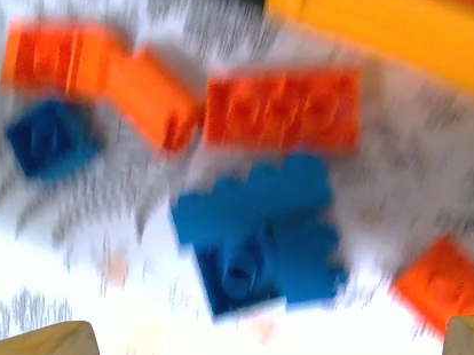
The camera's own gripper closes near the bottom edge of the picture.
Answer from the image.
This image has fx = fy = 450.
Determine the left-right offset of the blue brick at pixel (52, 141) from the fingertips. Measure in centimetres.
Left 9.8 cm
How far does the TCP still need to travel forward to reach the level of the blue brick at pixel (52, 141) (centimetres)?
12.1 cm
